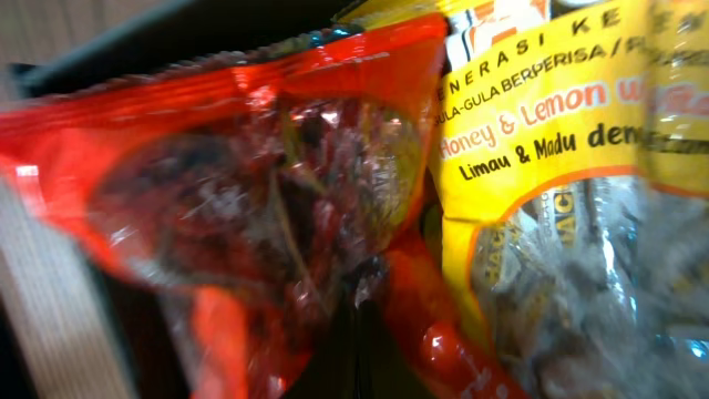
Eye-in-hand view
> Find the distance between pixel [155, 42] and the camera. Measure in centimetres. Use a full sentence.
Pixel [155, 42] appears at a camera distance of 7.6 cm.
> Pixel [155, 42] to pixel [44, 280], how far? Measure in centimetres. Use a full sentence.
Taking depth into account, pixel [155, 42] and pixel [44, 280] are 20.1 cm apart.
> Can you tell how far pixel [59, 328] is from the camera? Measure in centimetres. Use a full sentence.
The range from the camera to pixel [59, 328] is 20.7 cm.
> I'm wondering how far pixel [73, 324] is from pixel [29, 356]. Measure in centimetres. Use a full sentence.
Pixel [29, 356] and pixel [73, 324] are 4.7 cm apart.
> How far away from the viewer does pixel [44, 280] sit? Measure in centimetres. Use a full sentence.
The range from the camera to pixel [44, 280] is 20.3 cm.
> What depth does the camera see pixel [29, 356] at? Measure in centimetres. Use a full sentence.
The depth at pixel [29, 356] is 21.8 cm.
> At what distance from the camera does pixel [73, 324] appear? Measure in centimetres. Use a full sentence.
Pixel [73, 324] appears at a camera distance of 20.4 cm.
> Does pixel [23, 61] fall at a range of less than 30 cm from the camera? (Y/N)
Y
